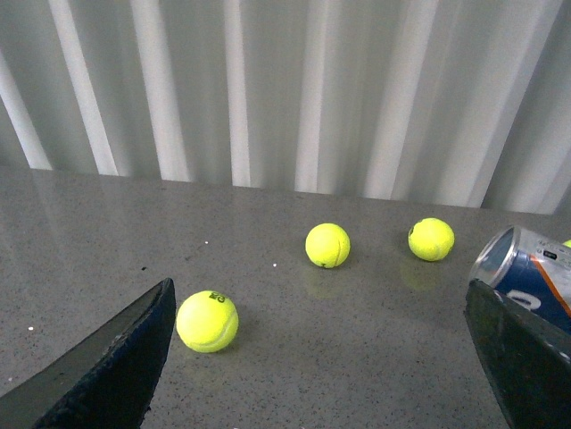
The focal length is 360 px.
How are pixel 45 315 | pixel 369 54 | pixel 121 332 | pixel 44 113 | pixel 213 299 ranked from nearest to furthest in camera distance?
pixel 121 332
pixel 213 299
pixel 45 315
pixel 369 54
pixel 44 113

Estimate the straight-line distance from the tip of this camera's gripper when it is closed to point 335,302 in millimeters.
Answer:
397

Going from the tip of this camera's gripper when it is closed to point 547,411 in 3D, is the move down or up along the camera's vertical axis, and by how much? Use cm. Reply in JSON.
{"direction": "down", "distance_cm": 1.8}

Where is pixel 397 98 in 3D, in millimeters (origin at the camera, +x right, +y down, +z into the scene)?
(203, -219, 642)

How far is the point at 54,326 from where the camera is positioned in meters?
0.423

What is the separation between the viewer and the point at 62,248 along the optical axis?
55.4cm

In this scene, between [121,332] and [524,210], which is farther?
[524,210]

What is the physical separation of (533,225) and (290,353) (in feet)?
1.908

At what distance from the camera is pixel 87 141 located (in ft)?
2.521

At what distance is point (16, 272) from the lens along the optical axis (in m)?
0.501

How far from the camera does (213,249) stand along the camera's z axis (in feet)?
1.865

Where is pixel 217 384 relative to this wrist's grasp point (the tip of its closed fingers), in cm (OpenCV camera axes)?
(-8.0, 15.0, 26.8)

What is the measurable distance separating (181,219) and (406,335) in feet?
1.373

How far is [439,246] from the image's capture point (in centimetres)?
54.2

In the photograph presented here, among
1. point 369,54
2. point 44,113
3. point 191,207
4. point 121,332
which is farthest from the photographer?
point 44,113

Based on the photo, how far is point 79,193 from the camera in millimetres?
703

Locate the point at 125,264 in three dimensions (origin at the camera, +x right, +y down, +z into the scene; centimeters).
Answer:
(-23.7, 6.6, 52.7)

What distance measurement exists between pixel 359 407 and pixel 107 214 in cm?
53.0

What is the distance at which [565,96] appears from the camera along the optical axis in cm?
61.6

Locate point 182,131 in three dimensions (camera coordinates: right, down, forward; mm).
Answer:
(-207, -177, 717)

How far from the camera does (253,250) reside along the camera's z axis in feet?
1.884

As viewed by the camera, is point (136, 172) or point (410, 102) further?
point (136, 172)

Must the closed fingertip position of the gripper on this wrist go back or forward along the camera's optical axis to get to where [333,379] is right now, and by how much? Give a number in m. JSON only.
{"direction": "forward", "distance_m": 0.281}

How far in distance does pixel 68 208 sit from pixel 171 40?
0.358 meters

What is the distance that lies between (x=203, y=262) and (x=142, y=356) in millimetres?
470

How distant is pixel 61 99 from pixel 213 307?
61.7 cm

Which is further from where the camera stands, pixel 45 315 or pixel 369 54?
pixel 369 54
